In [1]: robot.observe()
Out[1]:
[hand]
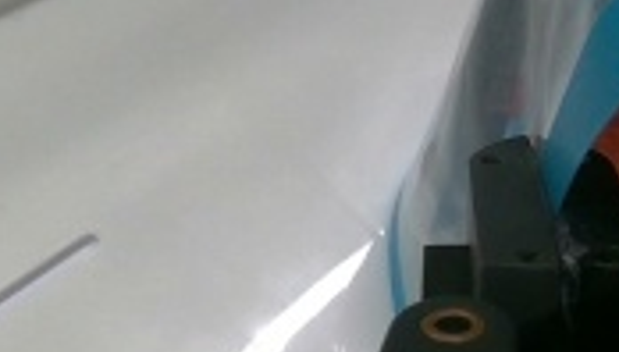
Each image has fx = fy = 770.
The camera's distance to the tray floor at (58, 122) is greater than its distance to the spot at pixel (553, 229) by 10.7 centimetres.
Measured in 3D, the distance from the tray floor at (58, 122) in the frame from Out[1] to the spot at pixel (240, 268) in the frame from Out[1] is 5.5 centimetres.
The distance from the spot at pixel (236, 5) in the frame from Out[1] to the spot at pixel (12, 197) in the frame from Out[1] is 7.4 centimetres.
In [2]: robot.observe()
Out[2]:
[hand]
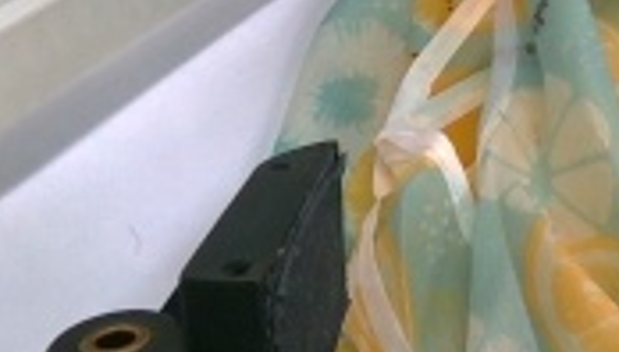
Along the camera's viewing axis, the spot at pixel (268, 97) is 21.7 centimetres out.
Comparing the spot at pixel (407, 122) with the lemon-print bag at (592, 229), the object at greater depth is the spot at pixel (407, 122).
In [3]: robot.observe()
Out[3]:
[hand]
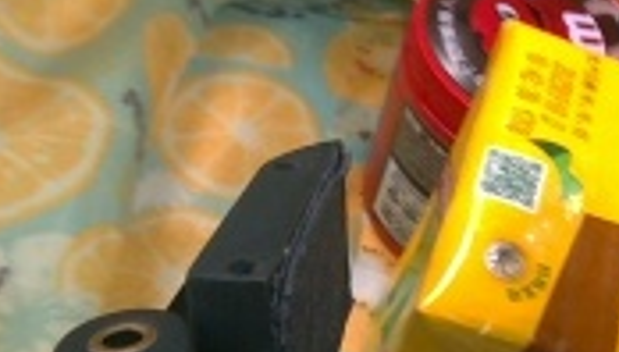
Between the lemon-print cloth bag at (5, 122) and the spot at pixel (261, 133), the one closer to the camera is the lemon-print cloth bag at (5, 122).
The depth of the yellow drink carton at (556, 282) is 10.6 centimetres.
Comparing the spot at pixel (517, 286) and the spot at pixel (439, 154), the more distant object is the spot at pixel (439, 154).
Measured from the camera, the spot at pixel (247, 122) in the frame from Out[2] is 21.2 centimetres away.
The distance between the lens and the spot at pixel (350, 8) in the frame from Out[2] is 22.1 centimetres.
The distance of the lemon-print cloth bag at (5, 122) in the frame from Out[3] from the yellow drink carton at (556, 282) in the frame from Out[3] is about 13.7 centimetres.
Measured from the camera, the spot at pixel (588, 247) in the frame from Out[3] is 11.0 centimetres away.
